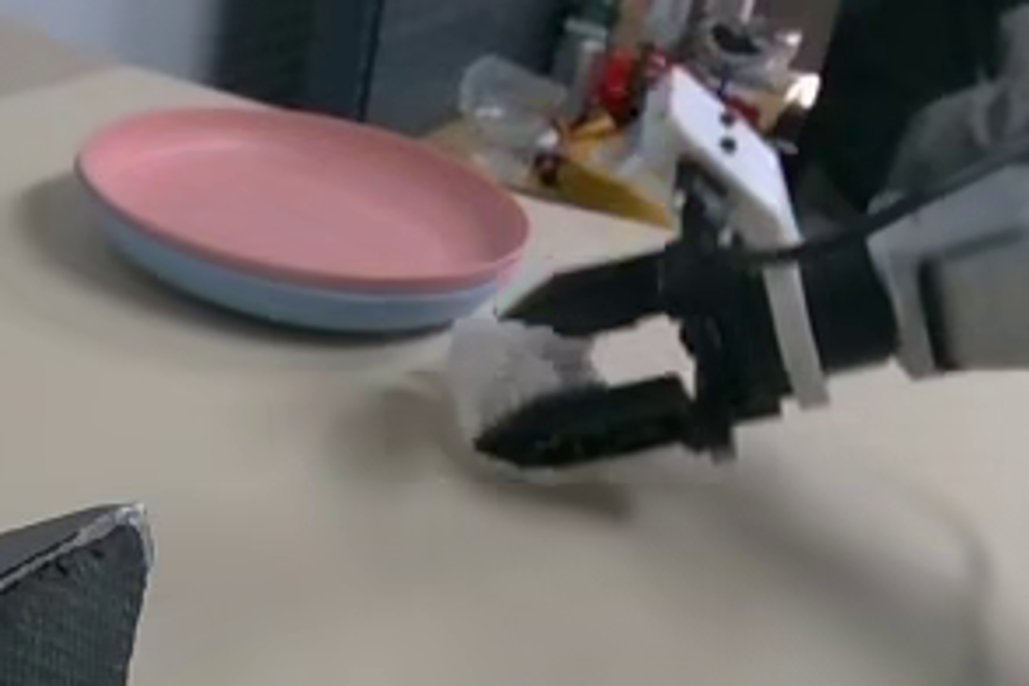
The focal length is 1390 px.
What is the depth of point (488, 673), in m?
0.371
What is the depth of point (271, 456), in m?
0.446
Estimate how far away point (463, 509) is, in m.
0.443
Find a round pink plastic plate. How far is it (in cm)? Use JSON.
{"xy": [323, 201], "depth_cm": 64.2}
